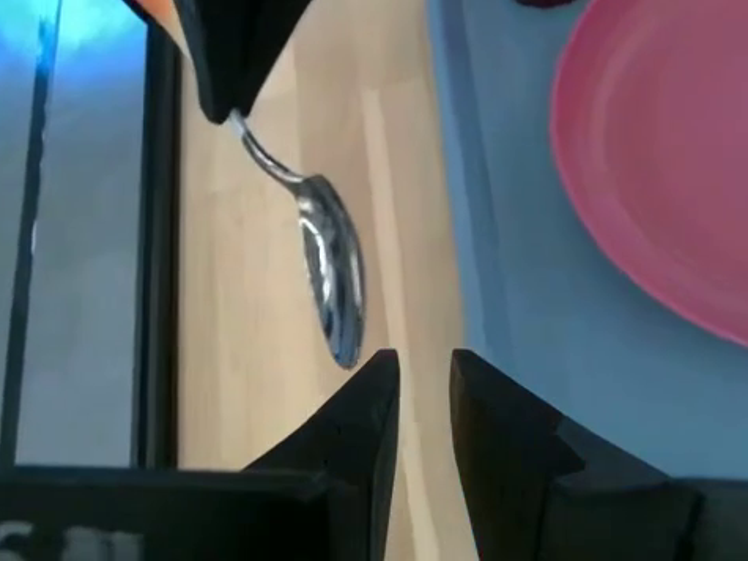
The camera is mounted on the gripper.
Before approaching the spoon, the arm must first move 2.1 cm left and 1.4 cm up.
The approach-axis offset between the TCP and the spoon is 4.8 cm.
